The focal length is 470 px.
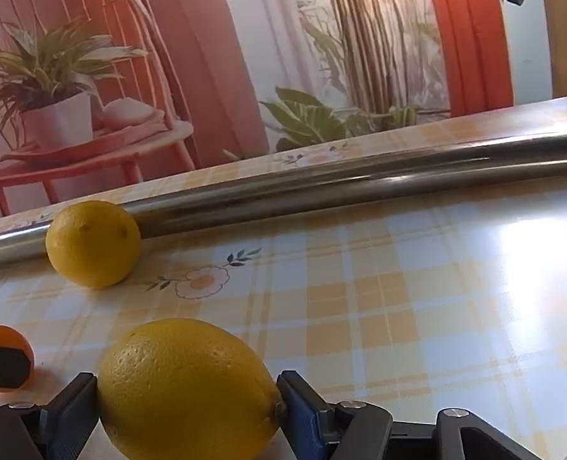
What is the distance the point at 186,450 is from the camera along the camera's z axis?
111 mm

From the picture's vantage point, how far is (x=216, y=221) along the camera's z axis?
0.993ft

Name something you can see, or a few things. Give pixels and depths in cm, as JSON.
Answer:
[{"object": "lemon", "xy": [187, 397], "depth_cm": 11.2}]

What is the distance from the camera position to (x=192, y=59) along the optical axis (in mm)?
665

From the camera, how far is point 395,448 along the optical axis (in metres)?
0.089

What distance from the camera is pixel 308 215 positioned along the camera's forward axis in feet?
0.983

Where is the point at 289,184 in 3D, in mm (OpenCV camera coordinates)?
(4, -28, 293)

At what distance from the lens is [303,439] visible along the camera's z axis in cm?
10.3

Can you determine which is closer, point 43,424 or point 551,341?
point 43,424

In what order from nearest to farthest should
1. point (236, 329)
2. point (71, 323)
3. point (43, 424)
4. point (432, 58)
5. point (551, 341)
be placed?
point (43, 424) < point (551, 341) < point (236, 329) < point (71, 323) < point (432, 58)

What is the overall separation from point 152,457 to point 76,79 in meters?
0.708

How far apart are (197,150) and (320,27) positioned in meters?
0.277

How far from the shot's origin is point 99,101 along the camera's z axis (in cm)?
70.1

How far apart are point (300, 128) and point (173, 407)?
630mm

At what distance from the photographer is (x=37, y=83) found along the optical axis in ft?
2.241

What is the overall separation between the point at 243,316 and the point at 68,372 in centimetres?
9.5

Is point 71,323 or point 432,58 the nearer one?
point 71,323

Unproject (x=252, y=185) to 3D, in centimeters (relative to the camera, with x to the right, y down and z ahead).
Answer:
(-1.9, -2.8, 29.7)
